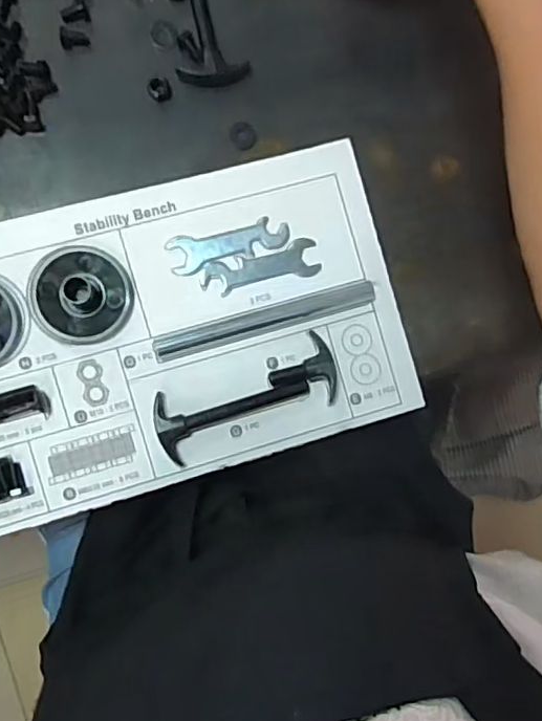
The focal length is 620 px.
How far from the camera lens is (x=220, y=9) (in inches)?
19.95

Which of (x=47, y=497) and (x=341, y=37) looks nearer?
(x=47, y=497)

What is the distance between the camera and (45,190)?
1.587ft

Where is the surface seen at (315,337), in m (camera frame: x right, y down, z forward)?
(0.035, -0.017, 0.489)

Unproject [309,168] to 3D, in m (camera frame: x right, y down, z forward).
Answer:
(0.031, -0.154, 0.504)

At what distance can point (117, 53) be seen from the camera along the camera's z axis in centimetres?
49.8

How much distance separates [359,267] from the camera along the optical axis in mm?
501

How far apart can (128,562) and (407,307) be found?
316mm

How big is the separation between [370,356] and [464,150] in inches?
7.66

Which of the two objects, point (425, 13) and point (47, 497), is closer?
point (47, 497)

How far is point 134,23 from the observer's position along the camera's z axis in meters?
0.500

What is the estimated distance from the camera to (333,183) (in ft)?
1.652

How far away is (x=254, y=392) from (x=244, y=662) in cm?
23.4

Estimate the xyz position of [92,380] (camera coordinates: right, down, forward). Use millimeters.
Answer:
(-136, 16, 474)

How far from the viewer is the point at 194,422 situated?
47.4 centimetres

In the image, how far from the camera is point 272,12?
20.14 inches

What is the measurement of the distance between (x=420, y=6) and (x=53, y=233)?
0.356 metres

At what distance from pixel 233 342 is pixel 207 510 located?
0.141 metres

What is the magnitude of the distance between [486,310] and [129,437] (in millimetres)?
310

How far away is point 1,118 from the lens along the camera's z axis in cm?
47.0

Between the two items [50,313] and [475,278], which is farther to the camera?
[475,278]
